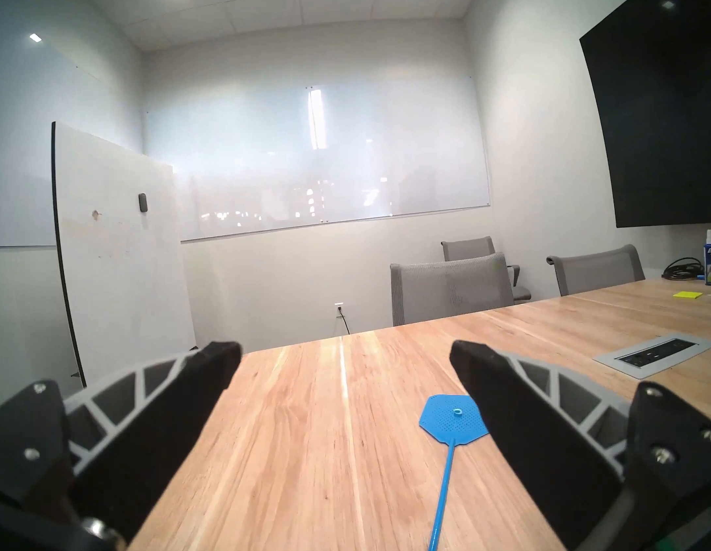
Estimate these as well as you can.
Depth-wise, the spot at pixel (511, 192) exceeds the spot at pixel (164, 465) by 8 ft.
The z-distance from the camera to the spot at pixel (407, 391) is 2 ft.
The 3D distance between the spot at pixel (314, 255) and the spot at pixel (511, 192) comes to 6 ft.
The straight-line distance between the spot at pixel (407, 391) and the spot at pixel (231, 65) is 11 ft.
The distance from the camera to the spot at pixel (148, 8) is 7 ft.
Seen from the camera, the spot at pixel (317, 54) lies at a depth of 9 ft.
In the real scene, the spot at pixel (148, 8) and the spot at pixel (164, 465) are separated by 11 ft, point to point.
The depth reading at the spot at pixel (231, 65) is 9 ft.
